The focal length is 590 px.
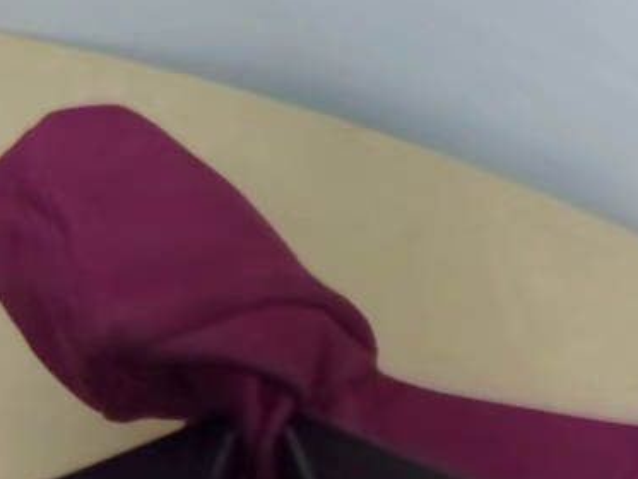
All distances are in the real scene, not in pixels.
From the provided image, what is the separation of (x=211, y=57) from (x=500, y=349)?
0.25 m

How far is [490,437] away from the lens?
12.19 inches

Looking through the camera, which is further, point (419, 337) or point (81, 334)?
point (419, 337)

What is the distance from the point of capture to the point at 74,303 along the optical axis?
0.356 feet

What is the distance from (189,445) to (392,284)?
261 millimetres

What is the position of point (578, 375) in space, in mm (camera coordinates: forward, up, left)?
(361, -88, -176)

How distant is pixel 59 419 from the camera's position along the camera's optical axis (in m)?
0.23

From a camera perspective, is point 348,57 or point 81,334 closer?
point 81,334

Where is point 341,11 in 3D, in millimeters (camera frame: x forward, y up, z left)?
(319, 130, -15)

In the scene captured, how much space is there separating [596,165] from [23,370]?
424 millimetres

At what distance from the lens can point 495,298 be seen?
1.177ft

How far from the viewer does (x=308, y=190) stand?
339mm

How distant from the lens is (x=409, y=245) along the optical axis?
0.35 metres

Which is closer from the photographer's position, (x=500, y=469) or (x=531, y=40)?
(x=500, y=469)

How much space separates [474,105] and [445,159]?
0.141ft

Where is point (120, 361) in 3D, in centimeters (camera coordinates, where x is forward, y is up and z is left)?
(10.7, -2.3, 3.8)

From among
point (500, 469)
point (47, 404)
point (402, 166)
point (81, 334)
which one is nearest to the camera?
point (81, 334)

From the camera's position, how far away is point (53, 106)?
0.30 meters

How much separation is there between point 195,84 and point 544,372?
0.918 feet

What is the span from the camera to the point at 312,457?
0.242 feet

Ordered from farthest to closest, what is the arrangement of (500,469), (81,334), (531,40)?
(531,40) > (500,469) > (81,334)

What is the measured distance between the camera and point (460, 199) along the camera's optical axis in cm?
38.5

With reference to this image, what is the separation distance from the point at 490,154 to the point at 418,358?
0.605ft
